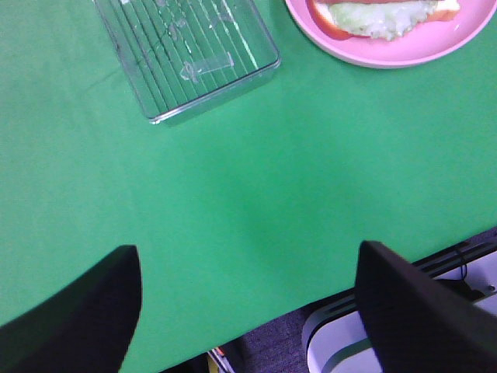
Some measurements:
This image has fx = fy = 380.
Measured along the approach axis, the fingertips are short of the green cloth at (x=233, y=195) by 0.24 meters.
